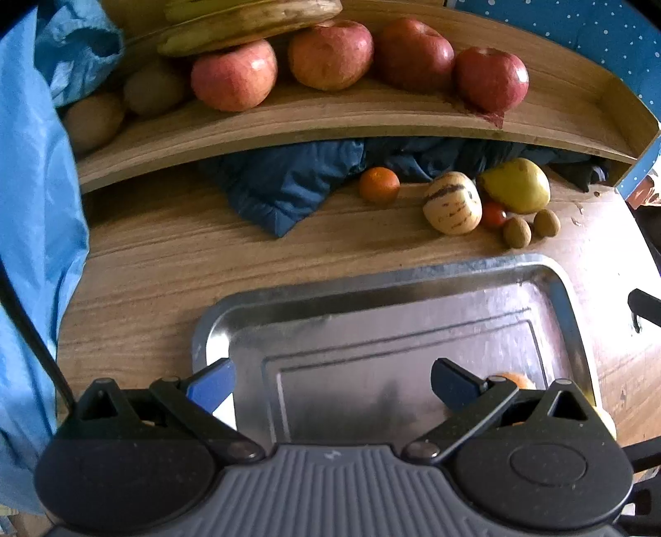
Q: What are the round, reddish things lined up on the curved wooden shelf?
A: Apples
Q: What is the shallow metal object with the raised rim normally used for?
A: It is a tray, normally used for holding, carrying or serving food and other items.
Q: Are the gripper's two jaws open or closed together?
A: The two jaws are open, with a wide gap between them.
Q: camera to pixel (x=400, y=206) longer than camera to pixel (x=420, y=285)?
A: Yep.
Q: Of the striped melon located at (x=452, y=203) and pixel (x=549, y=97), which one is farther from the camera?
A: Pixel (x=549, y=97).
